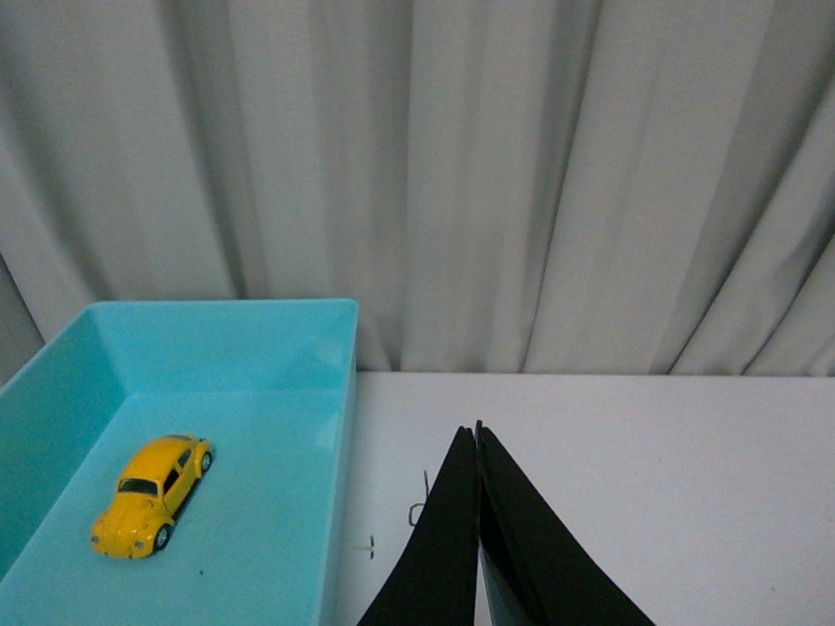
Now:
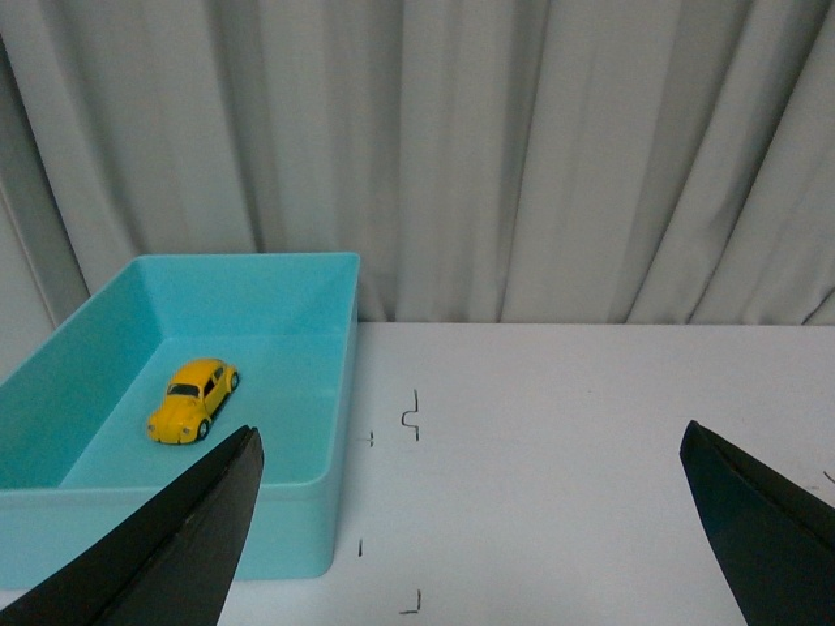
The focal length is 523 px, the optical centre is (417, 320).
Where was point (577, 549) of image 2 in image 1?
out of view
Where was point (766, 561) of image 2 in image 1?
on the gripper
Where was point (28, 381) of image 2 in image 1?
out of view
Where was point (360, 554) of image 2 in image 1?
out of view
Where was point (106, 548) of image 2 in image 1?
on the gripper
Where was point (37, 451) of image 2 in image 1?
out of view
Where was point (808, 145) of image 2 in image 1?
out of view
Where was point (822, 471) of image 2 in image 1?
out of view
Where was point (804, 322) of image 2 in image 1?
out of view
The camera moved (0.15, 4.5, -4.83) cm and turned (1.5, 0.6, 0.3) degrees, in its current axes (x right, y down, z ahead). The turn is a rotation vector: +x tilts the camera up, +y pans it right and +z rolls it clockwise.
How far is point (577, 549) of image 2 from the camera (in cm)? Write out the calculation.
Same point in image 1: out of view, so can't triangulate
Depth by eye ~ 37.1 cm
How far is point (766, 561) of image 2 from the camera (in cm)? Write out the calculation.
Same point in image 1: it moves with the camera, so can't triangulate
Depth by eye ~ 8.0 cm
